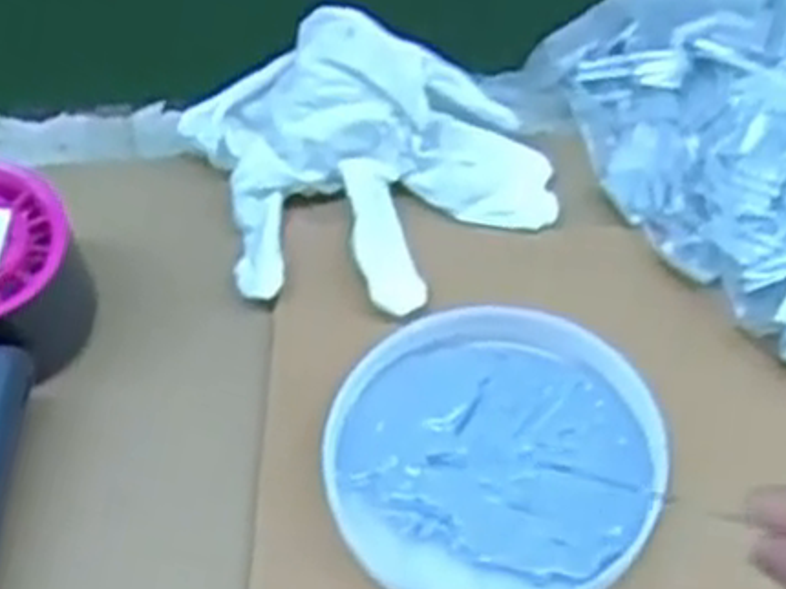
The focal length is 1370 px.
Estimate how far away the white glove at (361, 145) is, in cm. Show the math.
Edges: (240, 293), (517, 115)
Actual span ~ 11.2 cm
Apparent span = sqrt((517 - 240)**2 + (293 - 115)**2) = 329 px
Depth = focal length * actual span / apparent span = 1370 * 11.2 / 329 = 46.6 cm
